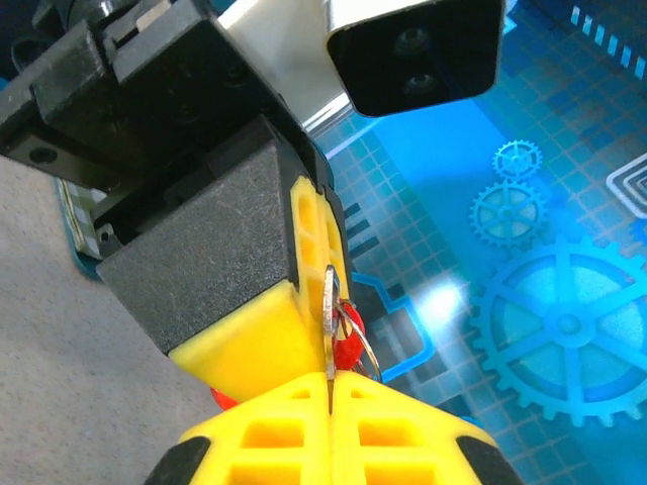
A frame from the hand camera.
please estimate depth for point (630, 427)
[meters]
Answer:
0.545
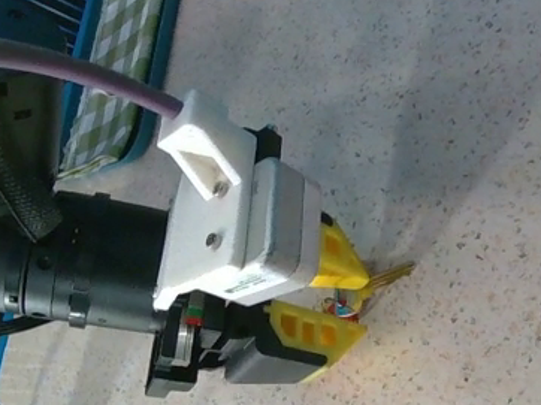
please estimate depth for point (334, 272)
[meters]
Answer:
0.281
